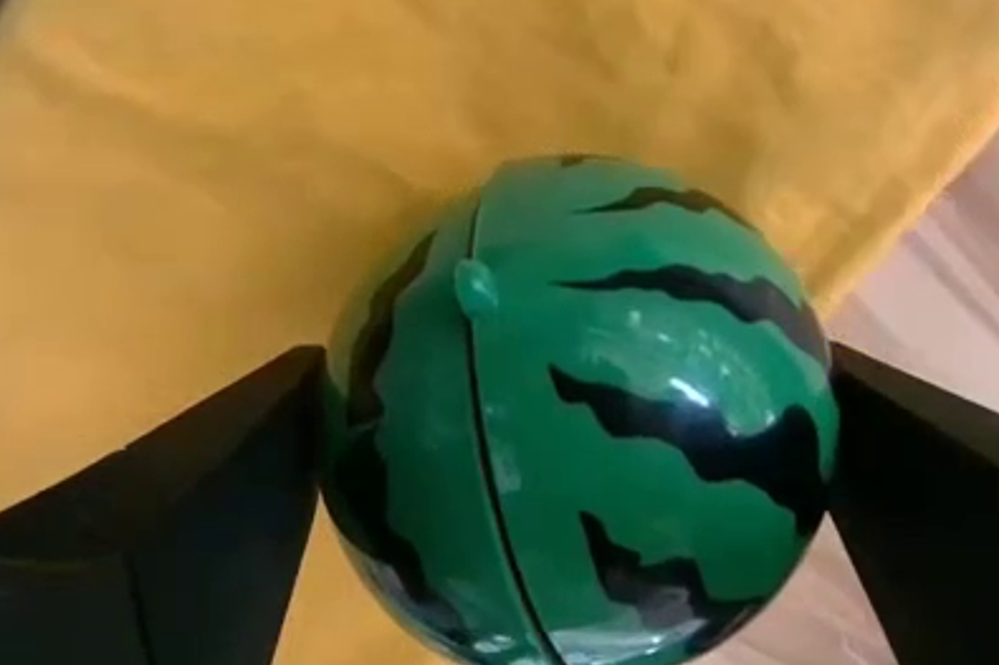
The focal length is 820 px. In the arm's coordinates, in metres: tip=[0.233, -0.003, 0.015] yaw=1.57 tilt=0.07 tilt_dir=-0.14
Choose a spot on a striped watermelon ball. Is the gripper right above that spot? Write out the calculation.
Striped watermelon ball: pixel (575, 413)
Spot straight below the gripper: (576, 378)
Offset right in the picture ≈ -0.003 m
Offset up in the picture ≈ 0.016 m (measured parallel to the ground, though from here the point appears below the landing spot)
Picture right, in the arm's axes = (cos(yaw), sin(yaw)) = (cos(1.57), sin(1.57)) = (0.001, 1.000)
Picture up, in the arm's axes = (-sin(yaw), cos(yaw)) = (-1.000, 0.001)
Move = offset right × picture right + offset up × picture up = -0.003 × (0.001, 1.000) + 0.016 × (-1.000, 0.001) = (-0.016, -0.003) m
New position = tip + move = (0.233, -0.003) + (-0.016, -0.003) = (0.217, -0.006) m
Length of the move = √((-0.016)² + (-0.003)²) = 0.016 m
Lined up (within 0.02 m)? 0.016 < 0.02, so yes
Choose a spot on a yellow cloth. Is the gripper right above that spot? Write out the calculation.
Yellow cloth: pixel (428, 11)
Spot straight below the gripper: (576, 378)
Offset right in the picture ≈ -0.020 m
Offset up in the picture ≈ 0.045 m
Picture right, in the arm's axes = (cos(yaw), sin(yaw)) = (cos(1.57), sin(1.57)) = (0.001, 1.000)
Picture up, in the arm's axes = (-sin(yaw), cos(yaw)) = (-1.000, 0.001)
Move = offset right × picture right + offset up × picture up = -0.020 × (0.001, 1.000) + 0.045 × (-1.000, 0.001) = (-0.045, -0.020) m
New position = tip + move = (0.233, -0.003) + (-0.045, -0.020) = (0.188, -0.023) m
Length of the move = √((-0.045)² + (-0.020)²) = 0.049 m
Lined up (within 0.02 m)? 0.049 ≥ 0.02, so no
